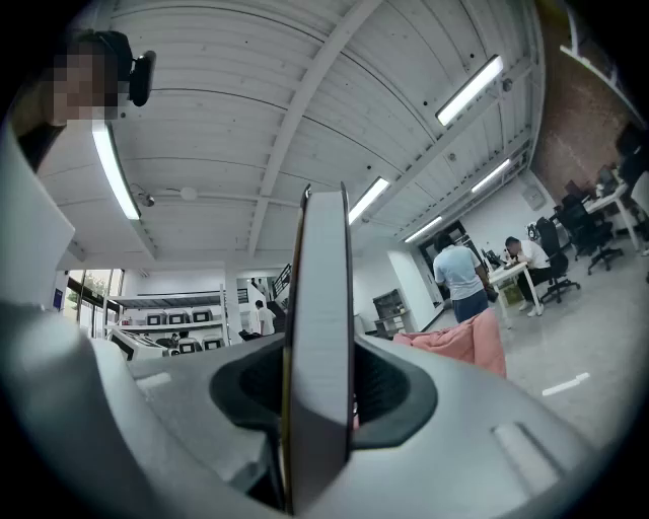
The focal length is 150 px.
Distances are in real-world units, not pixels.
Prompt: What is the Euclidean distance between the spot at column 458, row 335 and the spot at column 377, row 148? Round it.
Response: The Euclidean distance from the spot at column 458, row 335 to the spot at column 377, row 148 measures 2.3 m.

Prompt: Relative to the camera, is the spot at column 344, row 171 farther off than the spot at column 204, row 239?
Response: No

Prompt: Tell me the distance between the camera and the spot at column 458, row 335. Round it.
Response: The spot at column 458, row 335 appears at a camera distance of 0.6 m.

Prompt: Where along the depth axis is the spot at column 343, row 129, counting from the camera? Round it.
Response: The image puts the spot at column 343, row 129 at a depth of 1.5 m.

Prompt: What distance is the spot at column 293, row 234 from the camera at? Round it.
Response: Along the camera's viewing axis, the spot at column 293, row 234 is 3.1 m out.

Prompt: Estimate the distance from the camera to the spot at column 377, row 148. Round it.
Response: The camera sees the spot at column 377, row 148 at a depth of 1.8 m.

Prompt: Camera-to-spot at column 289, row 244 range? Round it.
Response: The z-distance from the camera to the spot at column 289, row 244 is 3.4 m.

